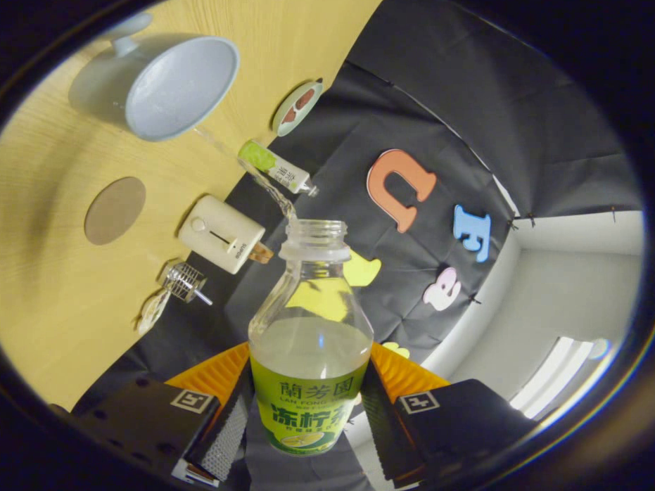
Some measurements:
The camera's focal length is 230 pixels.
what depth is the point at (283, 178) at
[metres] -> 0.464 m.
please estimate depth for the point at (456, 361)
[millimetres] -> 1271 mm.
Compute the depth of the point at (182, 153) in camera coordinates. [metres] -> 0.288 m.
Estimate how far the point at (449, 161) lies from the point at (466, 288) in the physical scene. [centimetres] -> 77.8 cm.
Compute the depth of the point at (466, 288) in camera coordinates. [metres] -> 1.084 m.
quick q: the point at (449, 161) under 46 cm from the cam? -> No.
